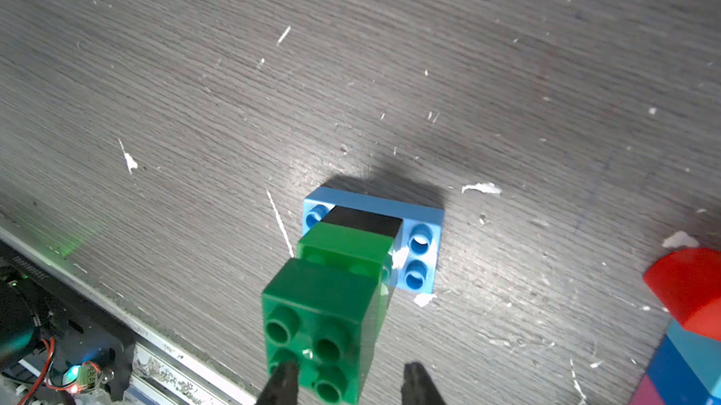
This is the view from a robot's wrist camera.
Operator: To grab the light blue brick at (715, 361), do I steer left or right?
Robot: right
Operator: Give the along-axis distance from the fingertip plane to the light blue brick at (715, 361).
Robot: 0.019 meters
